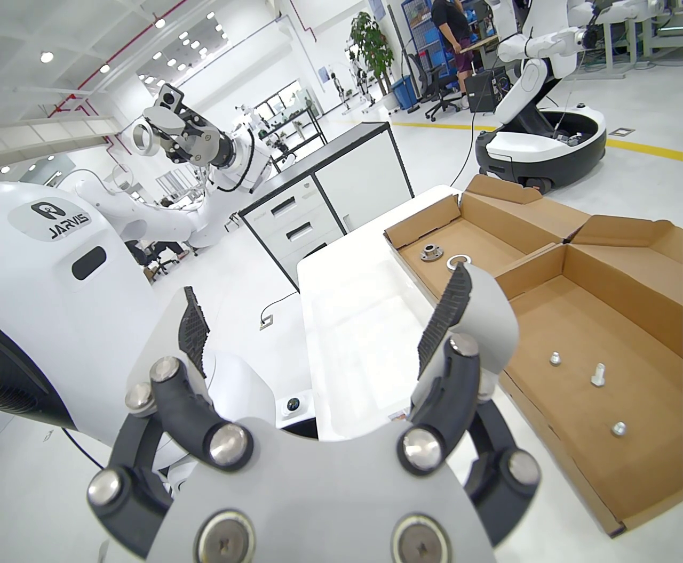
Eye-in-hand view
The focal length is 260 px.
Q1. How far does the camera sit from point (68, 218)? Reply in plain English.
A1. The estimated depth of point (68, 218) from the camera is 32.4 cm.

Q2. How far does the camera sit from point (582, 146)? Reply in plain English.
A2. The estimated depth of point (582, 146) from the camera is 130.5 cm.

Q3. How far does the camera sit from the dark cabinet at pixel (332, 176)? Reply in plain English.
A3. The estimated depth of the dark cabinet at pixel (332, 176) from the camera is 108.0 cm.

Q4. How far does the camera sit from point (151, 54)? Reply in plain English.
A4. The estimated depth of point (151, 54) from the camera is 507.9 cm.

